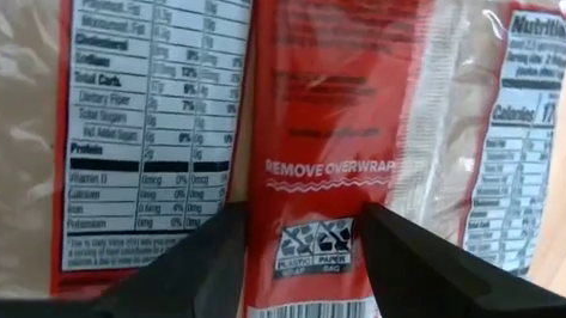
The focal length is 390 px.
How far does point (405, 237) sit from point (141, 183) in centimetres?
6.2

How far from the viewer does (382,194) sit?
0.12 meters

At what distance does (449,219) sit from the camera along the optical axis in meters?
0.14

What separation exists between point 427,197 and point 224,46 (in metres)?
0.08

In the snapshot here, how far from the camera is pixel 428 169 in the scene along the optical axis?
12.7 cm

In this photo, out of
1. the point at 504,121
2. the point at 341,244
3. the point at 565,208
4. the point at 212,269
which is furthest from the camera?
the point at 565,208

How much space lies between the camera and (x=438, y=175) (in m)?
0.13

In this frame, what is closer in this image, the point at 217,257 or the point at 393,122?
the point at 217,257

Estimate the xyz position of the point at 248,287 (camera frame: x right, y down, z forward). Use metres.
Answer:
(-0.010, 0.036, 0.110)

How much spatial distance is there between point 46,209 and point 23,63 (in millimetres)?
31

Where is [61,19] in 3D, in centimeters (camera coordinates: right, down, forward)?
(-4.6, -2.9, 7.8)

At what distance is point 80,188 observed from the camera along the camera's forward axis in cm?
8.4

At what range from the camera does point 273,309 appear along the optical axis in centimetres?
11.4

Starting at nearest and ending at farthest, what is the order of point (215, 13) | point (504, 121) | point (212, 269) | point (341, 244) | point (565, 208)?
1. point (212, 269)
2. point (215, 13)
3. point (341, 244)
4. point (504, 121)
5. point (565, 208)

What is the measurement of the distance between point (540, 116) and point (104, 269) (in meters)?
0.15

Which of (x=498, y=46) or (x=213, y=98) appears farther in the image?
(x=498, y=46)

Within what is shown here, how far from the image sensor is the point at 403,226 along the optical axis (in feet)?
0.29

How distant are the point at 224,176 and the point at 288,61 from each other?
0.04 metres

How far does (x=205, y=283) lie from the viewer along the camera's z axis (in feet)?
0.21

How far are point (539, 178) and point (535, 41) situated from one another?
51mm

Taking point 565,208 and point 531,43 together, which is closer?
point 531,43

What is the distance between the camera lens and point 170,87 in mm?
90

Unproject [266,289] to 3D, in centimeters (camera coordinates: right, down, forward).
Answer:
(-0.5, 3.7, 11.1)
